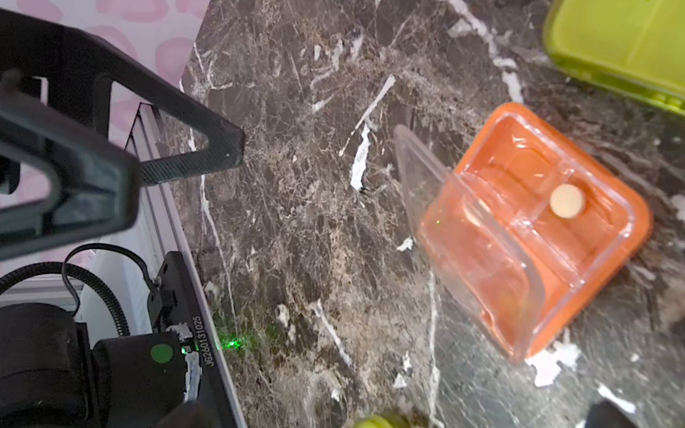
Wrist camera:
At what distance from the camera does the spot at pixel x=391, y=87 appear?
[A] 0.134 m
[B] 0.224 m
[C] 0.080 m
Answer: [B] 0.224 m
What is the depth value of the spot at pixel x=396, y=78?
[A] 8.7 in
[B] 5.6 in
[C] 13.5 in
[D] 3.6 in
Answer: [A] 8.7 in
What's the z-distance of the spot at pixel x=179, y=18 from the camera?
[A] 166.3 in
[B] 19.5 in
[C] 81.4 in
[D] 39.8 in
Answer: [B] 19.5 in
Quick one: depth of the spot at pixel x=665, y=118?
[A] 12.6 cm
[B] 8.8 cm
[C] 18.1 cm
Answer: [A] 12.6 cm
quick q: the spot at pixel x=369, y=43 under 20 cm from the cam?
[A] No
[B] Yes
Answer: [A] No
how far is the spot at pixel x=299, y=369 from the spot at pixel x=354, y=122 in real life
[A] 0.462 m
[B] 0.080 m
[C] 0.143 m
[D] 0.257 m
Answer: [C] 0.143 m
